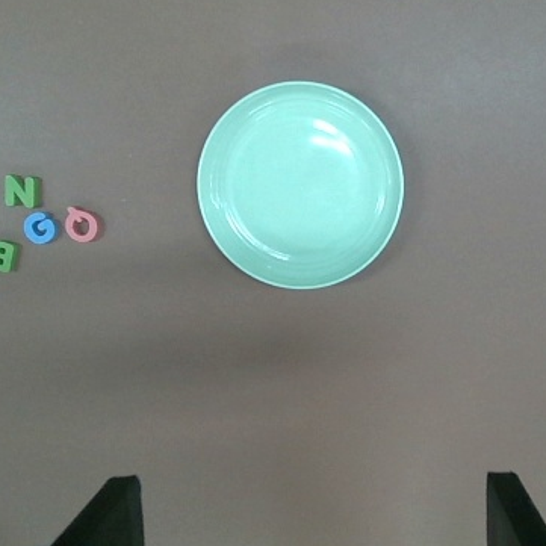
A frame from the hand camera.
Which way must the mint green plate at [300, 171] move to reach the small green letter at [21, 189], left or right? Answer in JSON.
=> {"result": "left"}
Looking at the gripper camera image, is the mint green plate at [300, 171] wider than 9.2 cm? Answer in JSON.
=> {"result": true}
